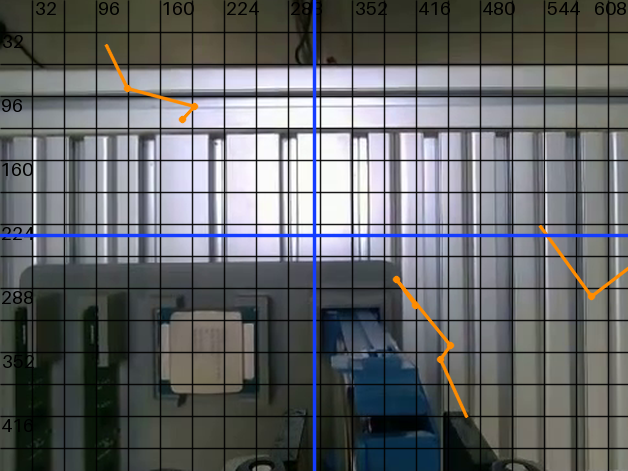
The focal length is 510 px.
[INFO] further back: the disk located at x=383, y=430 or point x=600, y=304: point x=600, y=304
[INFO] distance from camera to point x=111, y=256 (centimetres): 28.5
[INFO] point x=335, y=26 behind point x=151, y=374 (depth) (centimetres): 83.1
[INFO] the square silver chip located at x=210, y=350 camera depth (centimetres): 26.1
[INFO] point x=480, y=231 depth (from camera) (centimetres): 27.8
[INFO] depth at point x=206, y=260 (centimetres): 28.2
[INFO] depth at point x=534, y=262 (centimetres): 27.6
